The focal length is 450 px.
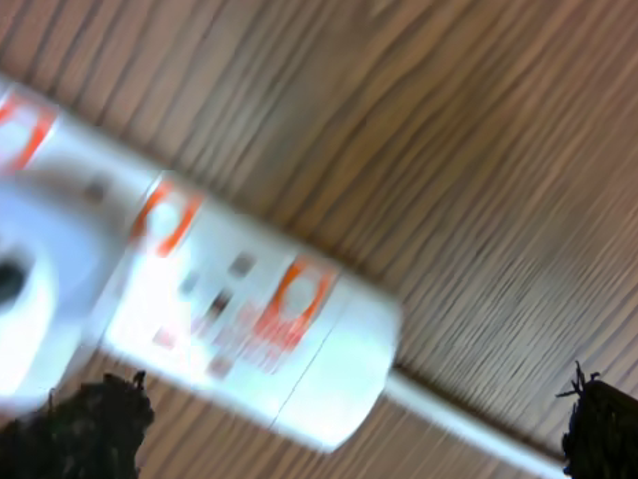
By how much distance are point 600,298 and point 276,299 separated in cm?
14.7

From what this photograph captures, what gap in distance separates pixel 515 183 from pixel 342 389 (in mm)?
111

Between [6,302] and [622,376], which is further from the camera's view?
[622,376]

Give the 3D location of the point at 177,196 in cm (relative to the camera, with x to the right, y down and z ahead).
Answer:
(-5.0, -1.5, 16.4)

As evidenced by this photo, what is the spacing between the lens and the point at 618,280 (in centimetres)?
19.0

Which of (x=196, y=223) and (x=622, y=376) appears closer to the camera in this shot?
(x=196, y=223)

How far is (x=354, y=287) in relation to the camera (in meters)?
0.172

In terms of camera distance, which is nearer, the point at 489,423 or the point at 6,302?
the point at 6,302

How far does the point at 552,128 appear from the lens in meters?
0.175

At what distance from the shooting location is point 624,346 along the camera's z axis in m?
0.198

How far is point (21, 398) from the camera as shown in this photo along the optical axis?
0.145m

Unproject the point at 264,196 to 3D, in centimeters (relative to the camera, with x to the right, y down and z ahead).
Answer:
(-2.2, -1.7, 18.4)

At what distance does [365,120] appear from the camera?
0.578 ft

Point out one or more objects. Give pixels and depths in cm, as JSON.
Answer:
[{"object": "strip", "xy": [327, 389], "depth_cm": 17.4}]

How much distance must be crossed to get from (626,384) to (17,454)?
0.240 metres

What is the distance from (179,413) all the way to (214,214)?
0.101m

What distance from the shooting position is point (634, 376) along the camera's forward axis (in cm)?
20.1

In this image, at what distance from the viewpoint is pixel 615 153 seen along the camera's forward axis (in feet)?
0.580
